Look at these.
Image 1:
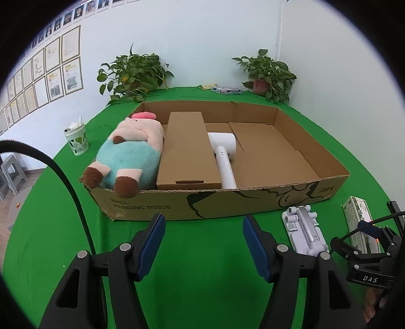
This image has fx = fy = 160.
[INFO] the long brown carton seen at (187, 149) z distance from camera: 23cm
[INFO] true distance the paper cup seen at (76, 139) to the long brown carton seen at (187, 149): 32cm
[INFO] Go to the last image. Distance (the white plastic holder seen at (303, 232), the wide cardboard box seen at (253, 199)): 10cm
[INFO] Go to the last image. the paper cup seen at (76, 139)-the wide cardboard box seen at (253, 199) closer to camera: The wide cardboard box
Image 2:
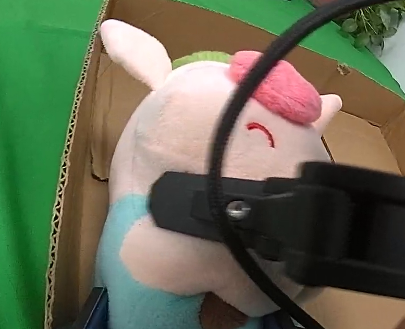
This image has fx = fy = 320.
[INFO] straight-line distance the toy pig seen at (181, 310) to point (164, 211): 3cm
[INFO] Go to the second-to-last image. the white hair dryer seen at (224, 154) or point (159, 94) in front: The white hair dryer seen at (224, 154)
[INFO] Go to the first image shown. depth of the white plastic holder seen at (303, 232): 18cm
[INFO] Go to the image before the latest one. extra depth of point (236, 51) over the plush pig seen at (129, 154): 66cm
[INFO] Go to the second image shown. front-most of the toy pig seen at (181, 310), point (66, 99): The toy pig seen at (181, 310)
